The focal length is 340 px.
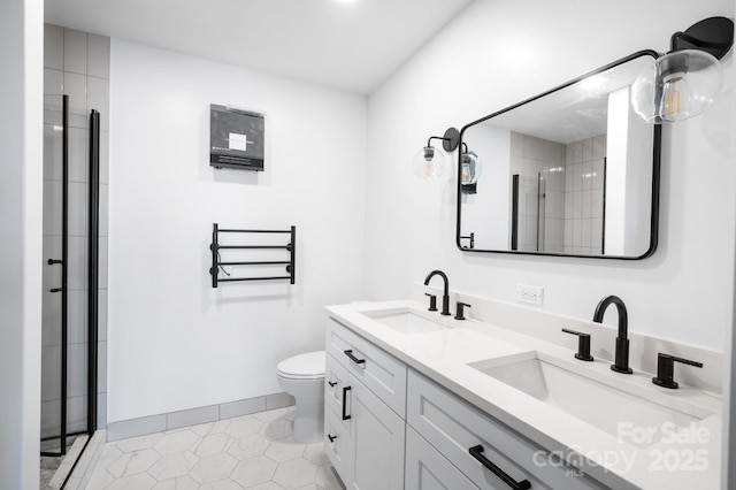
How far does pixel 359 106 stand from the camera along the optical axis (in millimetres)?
2848

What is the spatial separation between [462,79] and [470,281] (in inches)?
42.1

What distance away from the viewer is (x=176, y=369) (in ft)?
7.51

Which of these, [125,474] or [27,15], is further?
[125,474]

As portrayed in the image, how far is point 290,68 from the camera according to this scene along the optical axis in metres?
2.44

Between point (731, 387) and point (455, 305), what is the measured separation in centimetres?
140

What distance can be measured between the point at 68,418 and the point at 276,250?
153 centimetres

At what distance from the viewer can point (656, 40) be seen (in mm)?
1049

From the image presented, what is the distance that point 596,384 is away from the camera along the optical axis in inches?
40.9

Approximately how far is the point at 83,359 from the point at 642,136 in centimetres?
286

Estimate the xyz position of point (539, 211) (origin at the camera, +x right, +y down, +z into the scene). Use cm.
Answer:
(72, -14, 144)

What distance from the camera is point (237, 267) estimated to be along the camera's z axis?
2.43 meters

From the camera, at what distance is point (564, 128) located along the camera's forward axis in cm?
133

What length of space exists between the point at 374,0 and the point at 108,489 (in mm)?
2831

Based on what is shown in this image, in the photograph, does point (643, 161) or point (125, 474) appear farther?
point (125, 474)

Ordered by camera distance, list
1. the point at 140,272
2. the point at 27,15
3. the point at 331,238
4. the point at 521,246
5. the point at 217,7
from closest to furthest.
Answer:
the point at 27,15 → the point at 521,246 → the point at 217,7 → the point at 140,272 → the point at 331,238

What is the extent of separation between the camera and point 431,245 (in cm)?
206

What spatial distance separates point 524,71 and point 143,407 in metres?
2.88

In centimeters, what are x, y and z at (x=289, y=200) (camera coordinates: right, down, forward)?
(-60, -34, 261)

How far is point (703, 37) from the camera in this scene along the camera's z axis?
936 millimetres

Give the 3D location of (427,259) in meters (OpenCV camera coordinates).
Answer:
(0.36, 0.09, 2.10)

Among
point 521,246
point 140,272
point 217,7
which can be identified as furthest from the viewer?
point 140,272

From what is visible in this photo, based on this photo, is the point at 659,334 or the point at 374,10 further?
the point at 374,10
